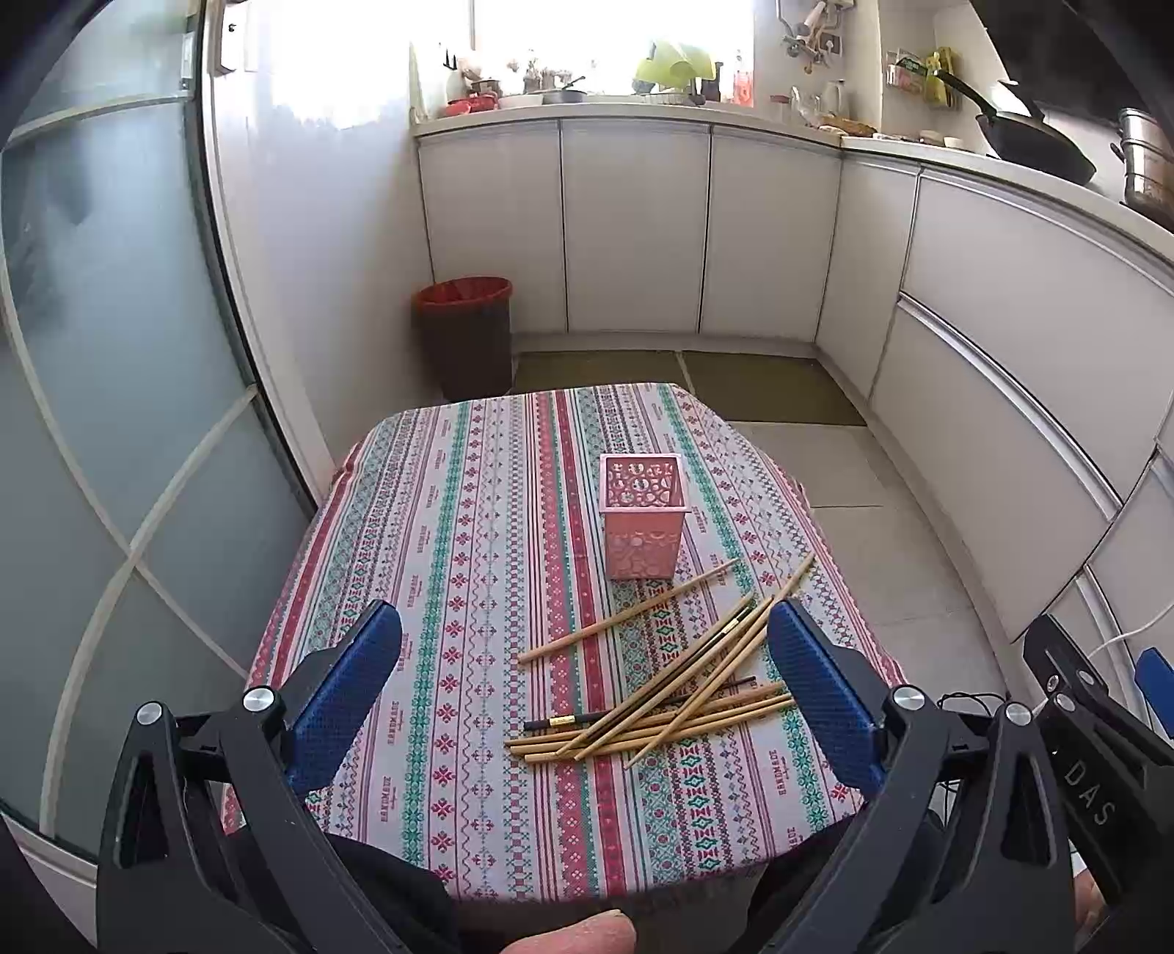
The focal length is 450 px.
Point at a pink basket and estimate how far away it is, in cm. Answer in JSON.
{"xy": [642, 488], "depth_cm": 43.8}
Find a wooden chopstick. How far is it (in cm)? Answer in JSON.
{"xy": [654, 601], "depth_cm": 41.5}
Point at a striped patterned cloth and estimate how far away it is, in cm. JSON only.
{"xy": [462, 514], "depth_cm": 51.6}
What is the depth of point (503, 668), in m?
0.369
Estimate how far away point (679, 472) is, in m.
0.406
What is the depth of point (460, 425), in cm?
65.0
